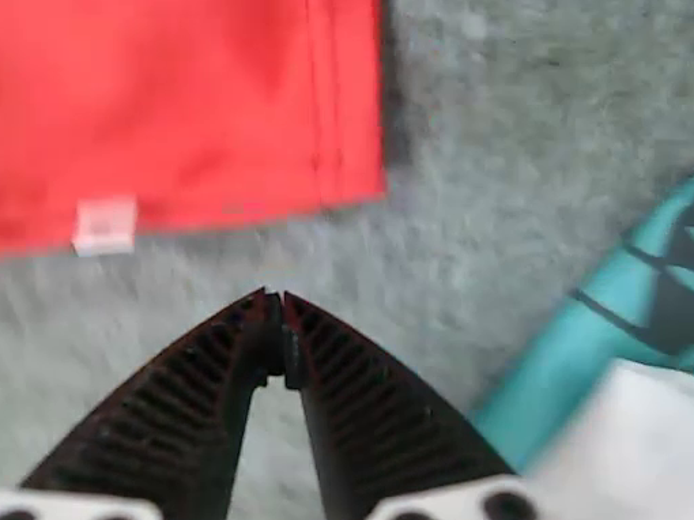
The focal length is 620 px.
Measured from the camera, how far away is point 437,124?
0.18m

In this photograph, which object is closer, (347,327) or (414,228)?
(347,327)

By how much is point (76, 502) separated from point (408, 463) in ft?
0.14

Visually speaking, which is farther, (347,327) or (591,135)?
(591,135)

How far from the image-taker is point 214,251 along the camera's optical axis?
0.627 feet

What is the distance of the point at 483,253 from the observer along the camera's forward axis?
19.4cm

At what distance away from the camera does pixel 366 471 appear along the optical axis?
8.8cm

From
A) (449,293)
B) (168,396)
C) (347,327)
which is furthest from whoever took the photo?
(449,293)

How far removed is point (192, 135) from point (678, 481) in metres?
0.16

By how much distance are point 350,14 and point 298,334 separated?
0.306 feet

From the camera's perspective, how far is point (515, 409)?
0.20 metres

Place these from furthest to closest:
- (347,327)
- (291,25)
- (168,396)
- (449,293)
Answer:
(449,293), (291,25), (347,327), (168,396)

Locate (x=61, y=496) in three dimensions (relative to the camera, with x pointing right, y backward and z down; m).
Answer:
(-0.035, -0.078, 0.029)

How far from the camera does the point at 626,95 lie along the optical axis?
177 mm

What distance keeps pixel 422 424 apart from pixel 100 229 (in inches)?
4.78

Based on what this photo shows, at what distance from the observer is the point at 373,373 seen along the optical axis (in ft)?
0.35

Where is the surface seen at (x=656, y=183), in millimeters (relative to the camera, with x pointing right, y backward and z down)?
(91, -186, -23)

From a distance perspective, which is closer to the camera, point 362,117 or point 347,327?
point 347,327

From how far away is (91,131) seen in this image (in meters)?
0.17

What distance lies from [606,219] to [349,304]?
0.270 feet

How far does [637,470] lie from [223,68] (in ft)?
0.51

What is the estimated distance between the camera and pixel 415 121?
179 millimetres

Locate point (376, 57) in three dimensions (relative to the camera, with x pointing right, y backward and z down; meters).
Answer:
(0.008, -0.168, -0.056)
